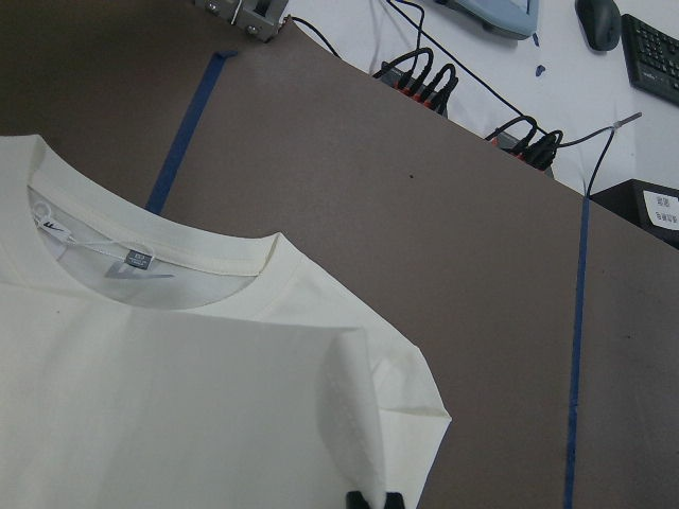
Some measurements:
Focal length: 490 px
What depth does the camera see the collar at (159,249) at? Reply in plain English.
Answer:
Roughly 32.6 cm.
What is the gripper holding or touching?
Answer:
A white T-shirt
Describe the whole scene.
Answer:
A white T-shirt is spread on a brown surface with strips of blue tape, and dark gripper tips are at its fabric near the bottom edge. Beyond the brown surface is a white area with black cables, a mouse, a keyboard and a black box with a white label. A grey metal part sits at the top edge of the brown surface.
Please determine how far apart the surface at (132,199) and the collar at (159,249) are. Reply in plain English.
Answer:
Close to 3.8 cm.
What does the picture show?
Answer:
A white T-shirt lies on a brown surface marked with blue tape, with cables and computer gear on a white surface beyond it.
